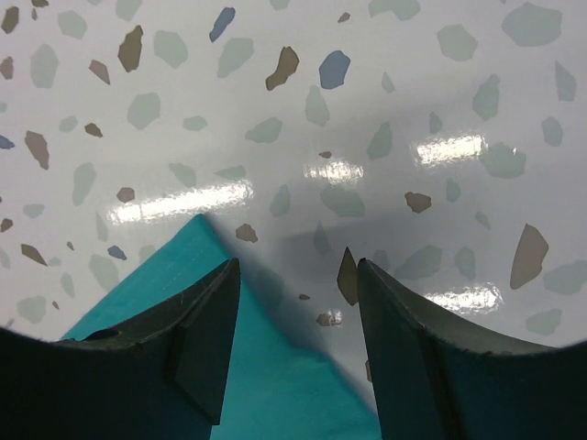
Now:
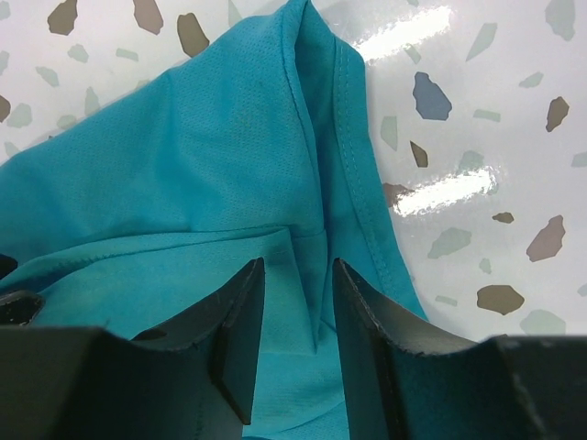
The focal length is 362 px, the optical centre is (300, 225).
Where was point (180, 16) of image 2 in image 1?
out of view
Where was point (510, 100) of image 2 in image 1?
out of view
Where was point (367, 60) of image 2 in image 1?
out of view
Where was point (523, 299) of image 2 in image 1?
out of view
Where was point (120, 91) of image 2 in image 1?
out of view
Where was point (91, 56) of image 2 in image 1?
out of view
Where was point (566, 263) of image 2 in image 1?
out of view
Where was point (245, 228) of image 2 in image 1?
out of view
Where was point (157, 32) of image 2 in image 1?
out of view
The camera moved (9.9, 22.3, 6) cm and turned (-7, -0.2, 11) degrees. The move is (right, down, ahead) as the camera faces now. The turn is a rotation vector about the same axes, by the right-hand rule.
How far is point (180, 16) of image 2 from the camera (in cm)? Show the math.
Same point in image 1: out of view, so can't triangulate
Estimated depth: about 15.1 cm
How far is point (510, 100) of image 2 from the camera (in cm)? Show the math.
Same point in image 1: out of view, so can't triangulate
Estimated depth: about 14.3 cm
